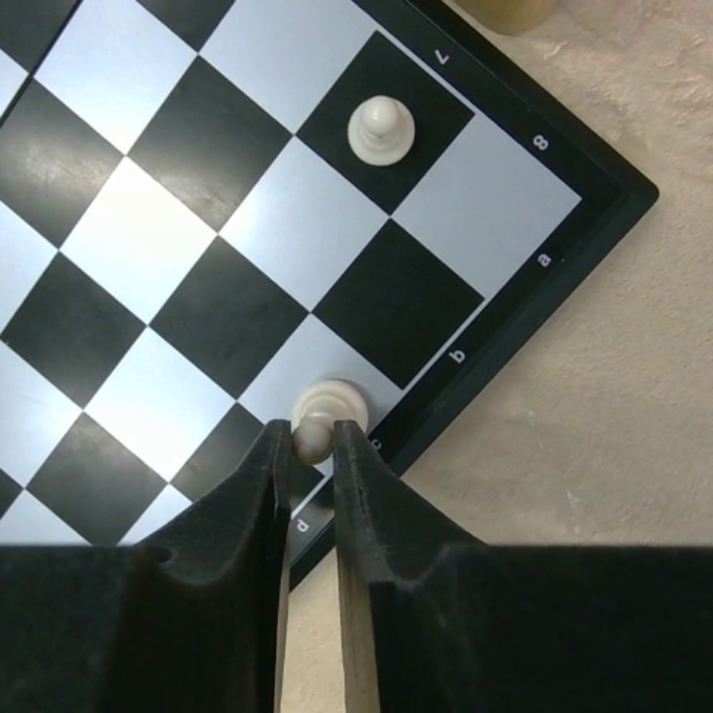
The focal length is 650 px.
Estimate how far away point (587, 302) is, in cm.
17.4
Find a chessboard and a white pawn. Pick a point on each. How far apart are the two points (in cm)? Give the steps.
Chessboard: at (46, 238), depth: about 17.3 cm
White pawn: at (379, 127), depth: about 15.0 cm
Gap in the image plane: about 9.0 cm
Depth gap = 17.3 - 15.0 = 2.3 cm
Straight-line distance = sqrt(gap in the image plane^2 + depth gap^2) = sqrt(9.0^2 + 2.3^2) = 9.3 cm
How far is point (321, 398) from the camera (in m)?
0.165
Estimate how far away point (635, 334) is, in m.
0.174
